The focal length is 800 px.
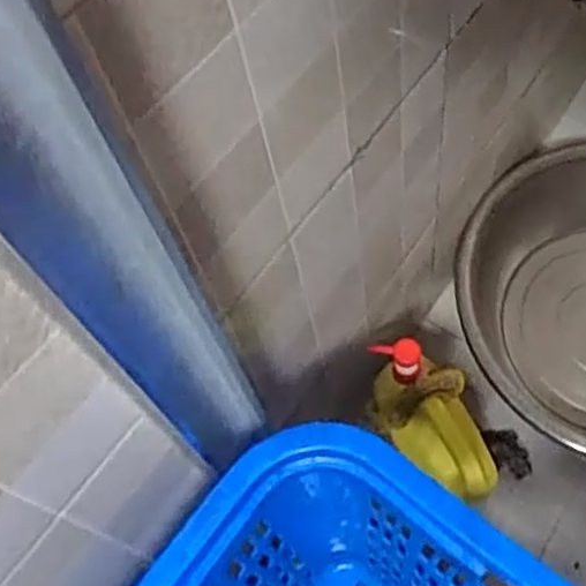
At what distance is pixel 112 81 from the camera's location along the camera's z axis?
35.4 cm

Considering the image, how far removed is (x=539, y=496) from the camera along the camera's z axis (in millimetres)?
1055

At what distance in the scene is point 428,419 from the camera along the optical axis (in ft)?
2.843

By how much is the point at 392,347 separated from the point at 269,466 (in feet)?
0.926

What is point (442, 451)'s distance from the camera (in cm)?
85.1

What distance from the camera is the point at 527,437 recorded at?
3.516 feet

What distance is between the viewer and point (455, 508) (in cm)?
58.5

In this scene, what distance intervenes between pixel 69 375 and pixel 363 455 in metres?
0.232

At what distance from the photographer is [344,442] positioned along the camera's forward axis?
60.6 cm

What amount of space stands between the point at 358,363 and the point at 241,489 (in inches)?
15.47

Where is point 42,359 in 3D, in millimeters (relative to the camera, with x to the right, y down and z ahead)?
(-117, 28, 430)

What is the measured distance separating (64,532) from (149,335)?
163 mm

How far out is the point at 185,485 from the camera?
698mm

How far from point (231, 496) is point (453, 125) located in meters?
0.634

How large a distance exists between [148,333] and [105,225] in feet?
0.308

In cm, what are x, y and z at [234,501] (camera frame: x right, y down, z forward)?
(-3.4, 13.8, 59.9)

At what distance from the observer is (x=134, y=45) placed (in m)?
0.352

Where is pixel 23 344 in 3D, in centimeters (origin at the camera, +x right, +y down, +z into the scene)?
(-12.1, 2.0, 41.4)
